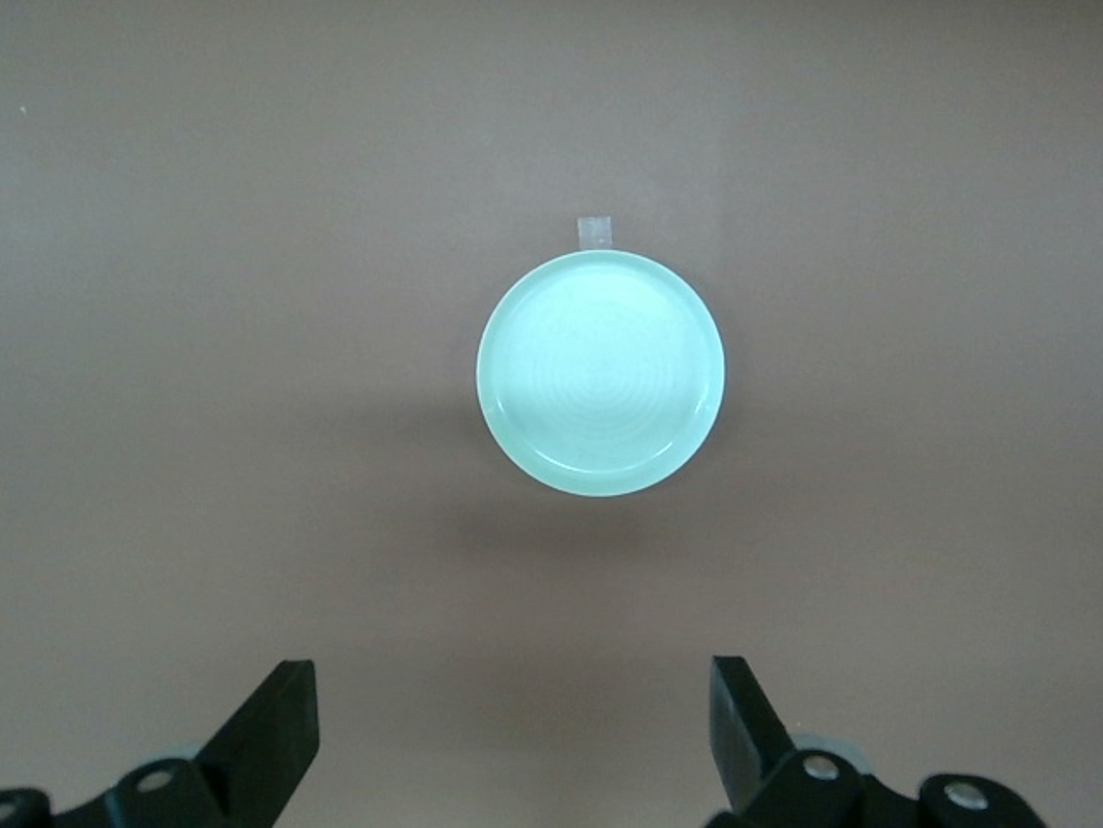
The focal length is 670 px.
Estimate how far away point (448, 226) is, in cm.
49.4
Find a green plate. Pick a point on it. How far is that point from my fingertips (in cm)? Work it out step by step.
Where the fingertips would meet: at (515, 674), depth ≈ 16.4 cm
Green plate: at (598, 375), depth ≈ 51.2 cm
Ahead = object depth − fingertip depth = 51.2 − 16.4 = 34.8 cm
Right of the fingertips ≈ 4.2 cm
Down from the fingertips ≈ -9.8 cm
Straight-line distance = √(ahead² + right² + down²) = √(34.8² + 4.2² + (-9.8)²) = 36.4 cm
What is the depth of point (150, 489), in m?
0.538
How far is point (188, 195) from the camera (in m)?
0.493
